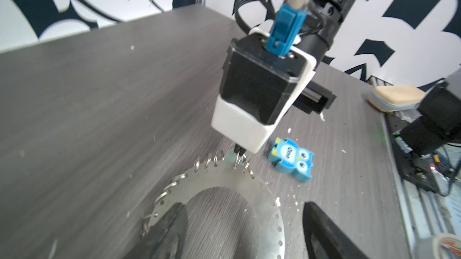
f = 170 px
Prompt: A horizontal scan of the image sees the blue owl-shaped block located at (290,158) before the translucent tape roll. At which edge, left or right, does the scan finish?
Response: Right.

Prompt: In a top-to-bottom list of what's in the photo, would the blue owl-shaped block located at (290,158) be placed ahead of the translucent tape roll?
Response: Yes.

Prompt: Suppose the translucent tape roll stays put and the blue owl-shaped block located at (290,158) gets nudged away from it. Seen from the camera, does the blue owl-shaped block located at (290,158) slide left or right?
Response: Left.

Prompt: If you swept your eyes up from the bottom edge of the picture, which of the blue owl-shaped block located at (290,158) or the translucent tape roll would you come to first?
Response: The translucent tape roll.

